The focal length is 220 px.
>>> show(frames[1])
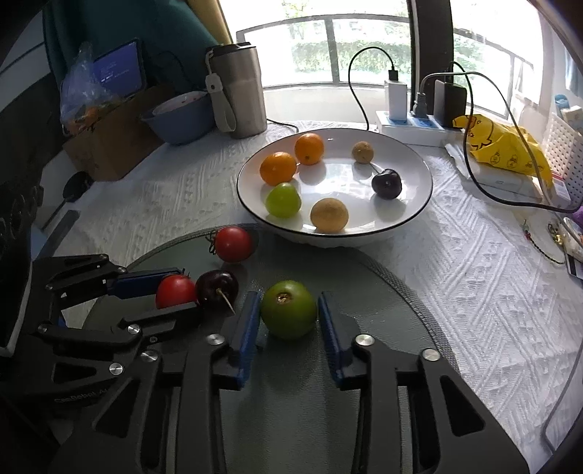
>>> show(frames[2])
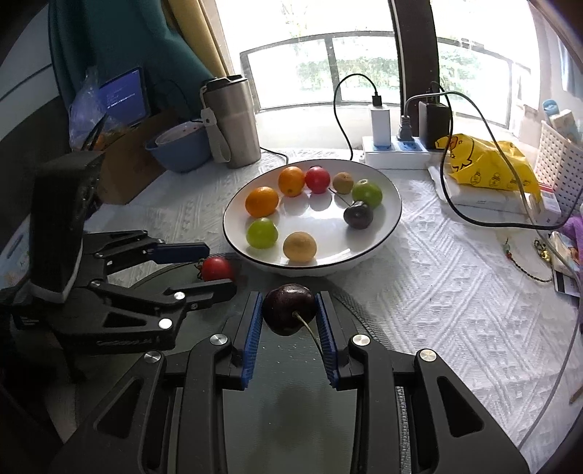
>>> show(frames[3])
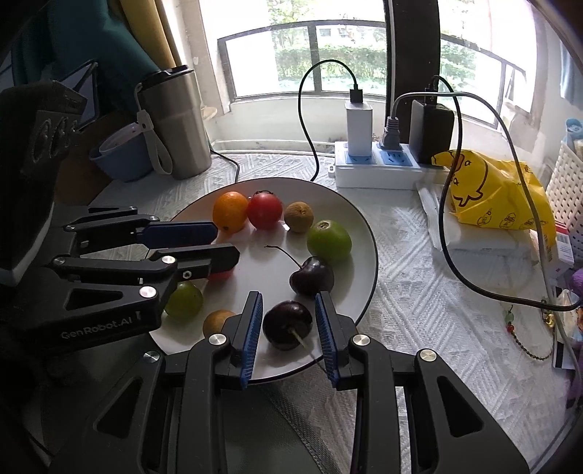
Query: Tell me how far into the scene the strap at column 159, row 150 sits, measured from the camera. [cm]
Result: 25.0
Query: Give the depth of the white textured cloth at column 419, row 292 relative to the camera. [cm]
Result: 14.0
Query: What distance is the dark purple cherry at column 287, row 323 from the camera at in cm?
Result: 11.1
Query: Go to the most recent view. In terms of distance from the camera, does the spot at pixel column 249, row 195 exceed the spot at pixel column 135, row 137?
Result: no
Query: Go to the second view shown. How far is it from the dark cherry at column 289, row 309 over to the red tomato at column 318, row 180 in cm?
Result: 17.5
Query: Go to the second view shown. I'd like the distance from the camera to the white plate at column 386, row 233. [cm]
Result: 16.4
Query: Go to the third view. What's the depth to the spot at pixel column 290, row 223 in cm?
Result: 18.4
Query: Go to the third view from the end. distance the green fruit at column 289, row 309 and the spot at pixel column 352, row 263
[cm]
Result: 6.5
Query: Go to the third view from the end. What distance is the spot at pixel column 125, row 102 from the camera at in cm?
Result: 28.9
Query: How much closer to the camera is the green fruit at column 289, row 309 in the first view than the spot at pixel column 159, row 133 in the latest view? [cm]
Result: 12.7
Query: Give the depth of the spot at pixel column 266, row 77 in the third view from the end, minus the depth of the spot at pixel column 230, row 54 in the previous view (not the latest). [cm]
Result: 21.2
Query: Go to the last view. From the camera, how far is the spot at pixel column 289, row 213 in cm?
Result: 18.3
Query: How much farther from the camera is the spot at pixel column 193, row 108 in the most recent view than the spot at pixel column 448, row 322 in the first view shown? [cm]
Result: 13.1
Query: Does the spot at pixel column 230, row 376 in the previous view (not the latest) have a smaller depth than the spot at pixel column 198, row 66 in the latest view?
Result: yes
